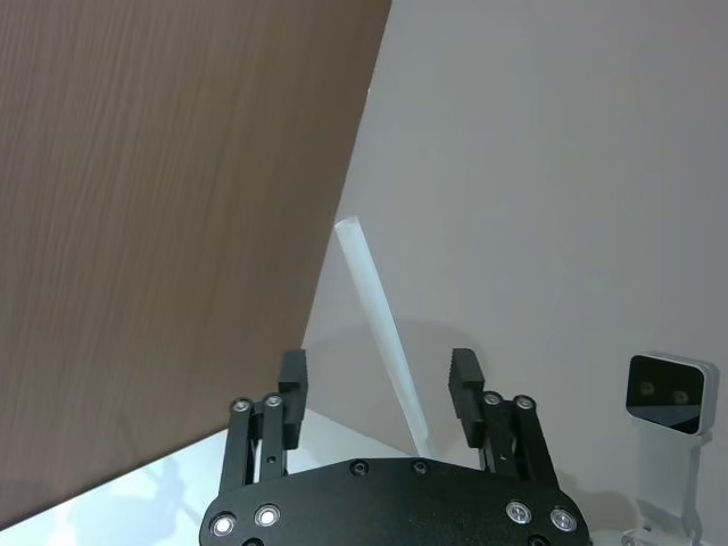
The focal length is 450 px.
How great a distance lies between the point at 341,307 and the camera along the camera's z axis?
82.1 cm

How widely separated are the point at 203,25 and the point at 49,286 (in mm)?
295

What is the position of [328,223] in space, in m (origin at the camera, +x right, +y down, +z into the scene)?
(-0.063, -0.094, 0.819)

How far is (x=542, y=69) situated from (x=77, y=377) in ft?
2.434

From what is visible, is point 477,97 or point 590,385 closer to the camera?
point 590,385

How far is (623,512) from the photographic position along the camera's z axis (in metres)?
0.629

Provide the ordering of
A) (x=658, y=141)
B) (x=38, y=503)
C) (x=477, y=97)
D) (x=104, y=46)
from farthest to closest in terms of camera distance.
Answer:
(x=477, y=97) → (x=658, y=141) → (x=38, y=503) → (x=104, y=46)

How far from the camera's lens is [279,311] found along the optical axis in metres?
0.756

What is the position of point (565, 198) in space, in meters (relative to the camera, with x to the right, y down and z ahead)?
(0.305, -0.115, 0.669)

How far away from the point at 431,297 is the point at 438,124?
0.292 meters

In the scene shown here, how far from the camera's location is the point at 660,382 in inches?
8.74

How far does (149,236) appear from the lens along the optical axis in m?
0.471

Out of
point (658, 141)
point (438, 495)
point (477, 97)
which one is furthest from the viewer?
point (477, 97)

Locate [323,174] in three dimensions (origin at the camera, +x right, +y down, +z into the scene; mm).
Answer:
(-66, -170, 756)

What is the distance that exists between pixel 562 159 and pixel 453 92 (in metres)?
0.212

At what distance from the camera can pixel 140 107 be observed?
41.8 centimetres

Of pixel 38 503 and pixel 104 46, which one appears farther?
pixel 38 503

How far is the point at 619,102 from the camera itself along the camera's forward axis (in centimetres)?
64.2

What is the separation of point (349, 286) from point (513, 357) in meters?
0.304

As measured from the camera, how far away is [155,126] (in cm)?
43.9

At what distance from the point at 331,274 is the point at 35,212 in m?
0.518

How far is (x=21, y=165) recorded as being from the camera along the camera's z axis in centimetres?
34.1

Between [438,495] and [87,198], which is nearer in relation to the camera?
[438,495]
